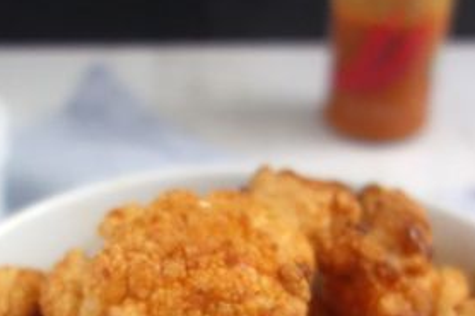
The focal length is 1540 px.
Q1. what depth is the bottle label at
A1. approximately 0.607 m

